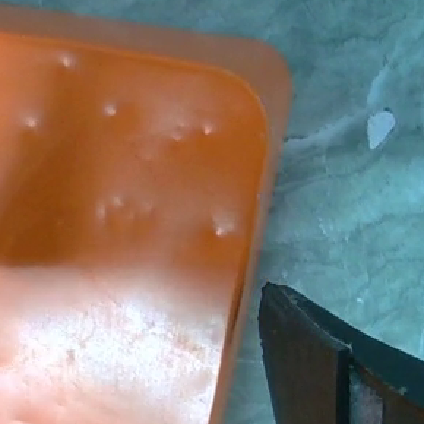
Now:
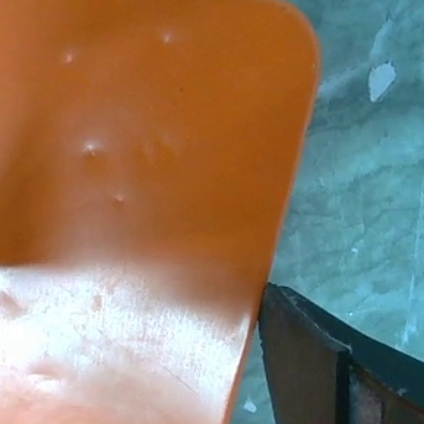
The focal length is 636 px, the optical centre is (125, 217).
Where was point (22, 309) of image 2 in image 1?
[3, 359]
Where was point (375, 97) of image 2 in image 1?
[374, 144]
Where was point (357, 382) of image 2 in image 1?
on the gripper
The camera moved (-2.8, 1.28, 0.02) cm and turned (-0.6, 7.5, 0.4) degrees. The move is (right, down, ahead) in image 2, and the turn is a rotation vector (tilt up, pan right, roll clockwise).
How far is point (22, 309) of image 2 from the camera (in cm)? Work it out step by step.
Same point in image 1: (3, 359)
Lens distortion: small
Corrected for the turn = (3, 359) rotated by (0.6, -7.5, -0.4) degrees = (-85, 358)
Parallax in x = -85 - 22 = -107 px
Pixels from centre = -85 - 125 = -210 px
Depth = (focal length × move right - pixels from centre × move ahead) / parallax = (636 × (-2.8) - (-210) × 0.02) / (-107) = (-1780.8 - (-4.2)) / (-107) = -1776.6 / (-107) = 16.6 cm
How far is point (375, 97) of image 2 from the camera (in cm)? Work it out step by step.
Same point in image 1: (374, 144)
Lens distortion: small
Corrected for the turn = (374, 144) rotated by (0.6, -7.5, -0.4) degrees = (282, 139)
Parallax in x = 282 - 375 = -93 px
Pixels from centre = 282 - 125 = 157 px
Depth = (focal length × move right - pixels from centre × move ahead) / parallax = (636 × (-2.8) - 157 × 0.02) / (-93) = (-1780.8 - 3.14) / (-93) = -1783.94 / (-93) = 19.2 cm
